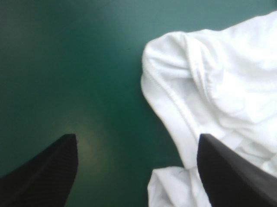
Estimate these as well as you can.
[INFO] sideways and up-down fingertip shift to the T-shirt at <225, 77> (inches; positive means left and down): [-3.1, -0.6]
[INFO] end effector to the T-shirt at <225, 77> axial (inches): 3.3
